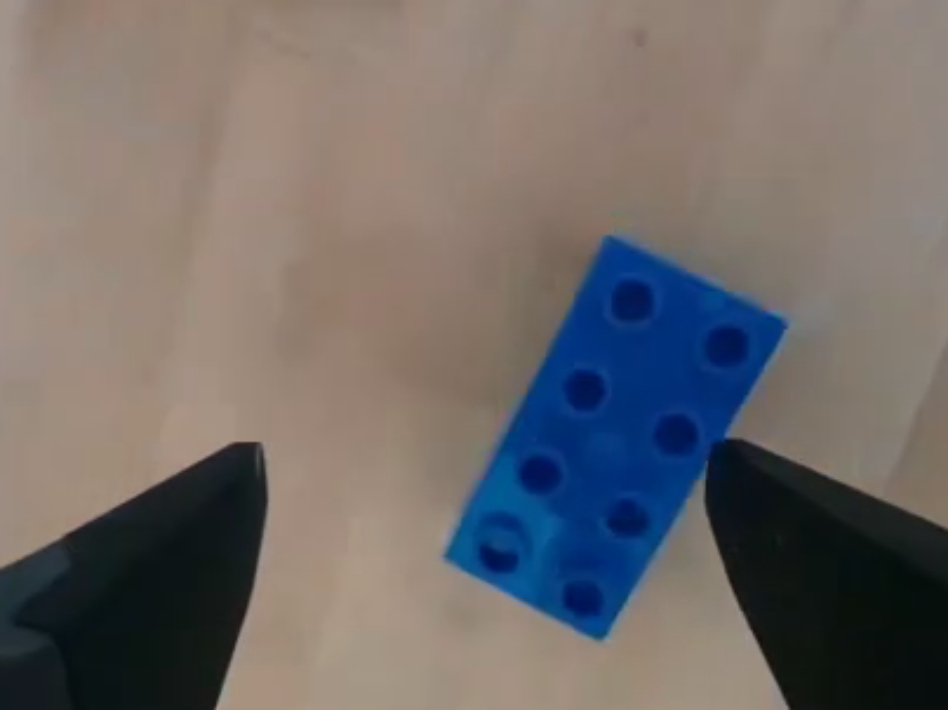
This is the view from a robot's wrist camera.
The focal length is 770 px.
<question>Up or down from the gripper's aim in the wrist cam: how far to the small blue studded plastic brick at pixel (662, 351) in centimeters?</question>
<answer>up: 1.4</answer>
<question>What is the projected distance from the fingertips to the small blue studded plastic brick at pixel (662, 351) along the approach direction in centimeters?</question>
<answer>1.4</answer>
<question>Looking down from my wrist, is the small blue studded plastic brick at pixel (662, 351) off to my left?</question>
<answer>No.</answer>
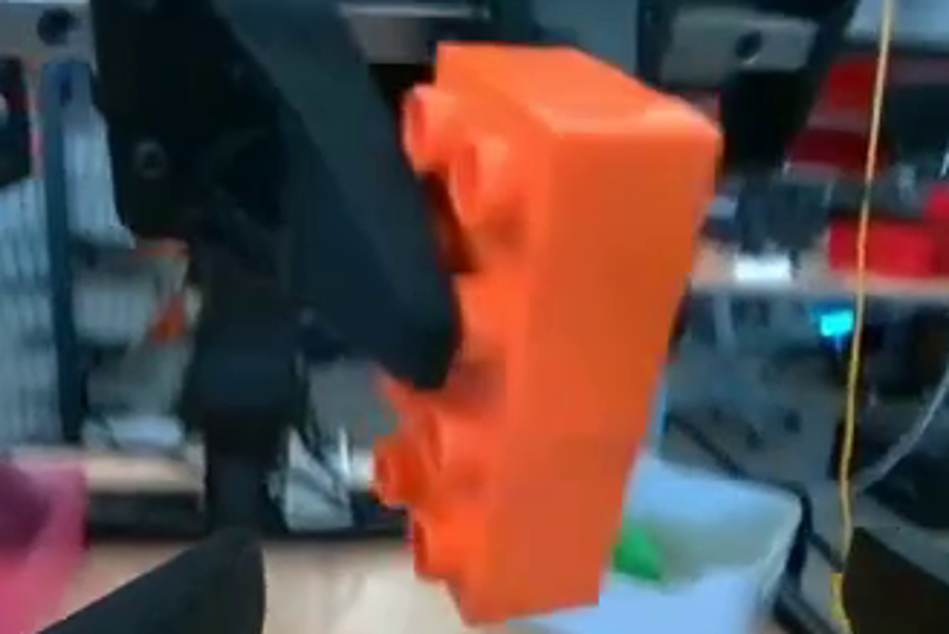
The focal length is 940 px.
<question>Up or down from the gripper's aim in the wrist cam: how far to the orange block at pixel (565, 157) in centimeters?</question>
<answer>up: 4.6</answer>
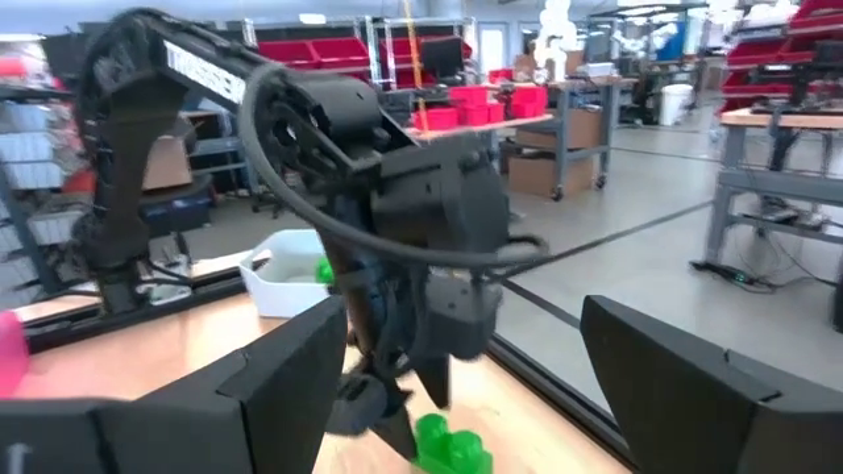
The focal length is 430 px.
<question>Up or down from the gripper's aim in the wrist cam: how far to the green block at pixel (452, 453) in centimeters?</question>
<answer>down: 20.7</answer>
